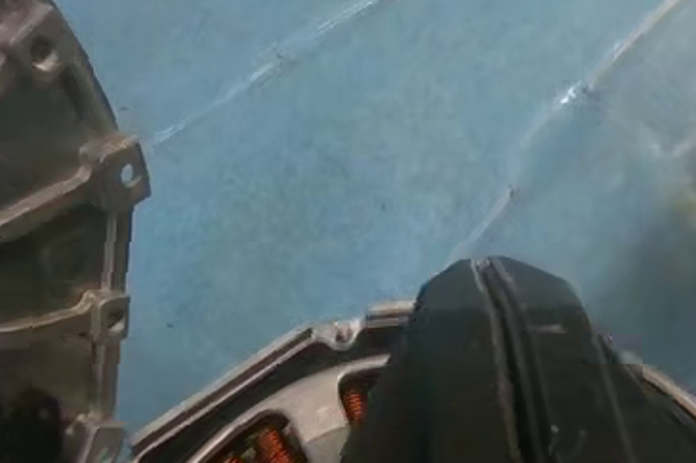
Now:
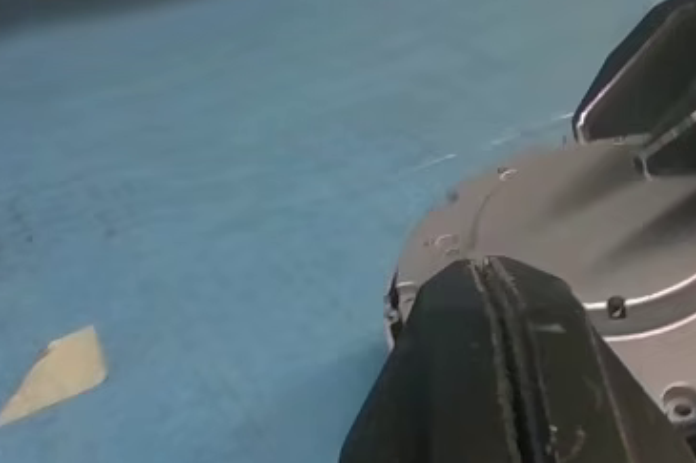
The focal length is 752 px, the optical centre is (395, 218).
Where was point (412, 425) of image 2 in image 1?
on the gripper
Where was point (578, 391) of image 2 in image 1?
on the gripper
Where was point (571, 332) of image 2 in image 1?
on the gripper
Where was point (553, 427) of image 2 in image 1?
on the gripper
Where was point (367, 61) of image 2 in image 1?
out of view
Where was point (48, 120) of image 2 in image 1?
out of view
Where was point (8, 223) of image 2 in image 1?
out of view
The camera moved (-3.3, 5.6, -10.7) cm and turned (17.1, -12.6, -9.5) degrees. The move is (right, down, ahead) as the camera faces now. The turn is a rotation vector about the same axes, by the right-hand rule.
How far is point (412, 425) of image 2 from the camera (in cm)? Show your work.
Match in image 1: it moves with the camera, so can't triangulate
Depth by eye: about 7.0 cm
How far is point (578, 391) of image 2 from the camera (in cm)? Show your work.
Match in image 1: it moves with the camera, so can't triangulate
Depth by eye: about 6.8 cm
